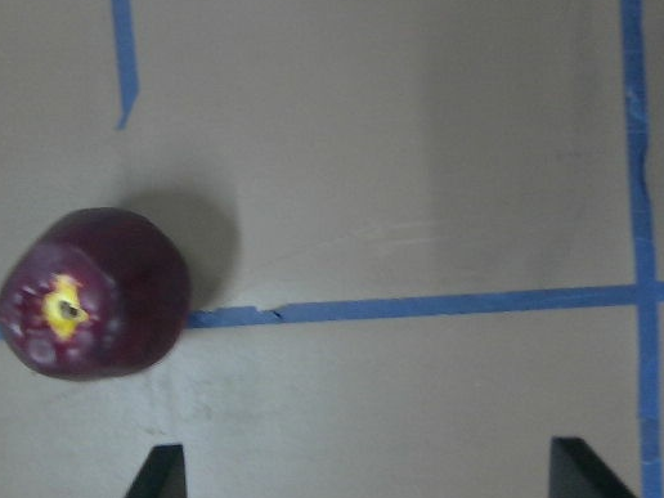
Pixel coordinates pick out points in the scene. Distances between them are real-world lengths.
<question>Between the spot at pixel (573,425) and the spot at pixel (19,128), what's the distance?</question>
<answer>About 31.4 cm</answer>
<question>Range to the spot at pixel (19,128)?</question>
<answer>About 30.0 cm</answer>
<question>Give me the direct distance from the spot at pixel (514,472) to the spot at pixel (312,58).</question>
<answer>About 22.8 cm</answer>
<question>What's the z-distance of the spot at pixel (573,425) from the camera?</question>
<answer>About 29.8 cm</answer>
<question>How far is the spot at pixel (291,9) from me, looking through this camera?</question>
<answer>About 28.4 cm</answer>
<question>The spot at pixel (514,472) — depth?</question>
<answer>About 30.3 cm</answer>
<question>Checking: how far is the spot at pixel (312,58) from my camera right now?</question>
<answer>About 28.6 cm</answer>
<question>Straight-line distance, the spot at pixel (291,9) to the spot at pixel (431,430)?</question>
<answer>About 21.8 cm</answer>
